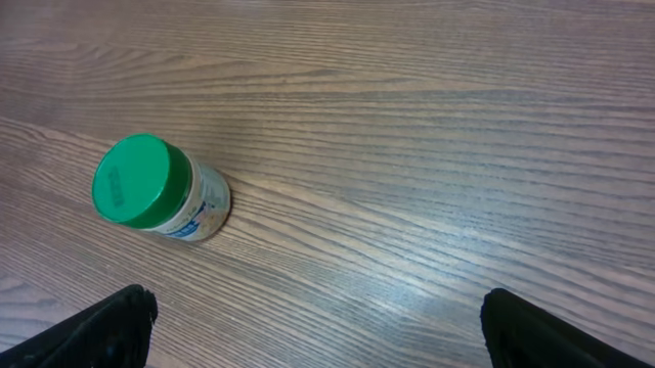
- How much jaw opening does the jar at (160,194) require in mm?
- The jar at (160,194) has a width of 61 millimeters.
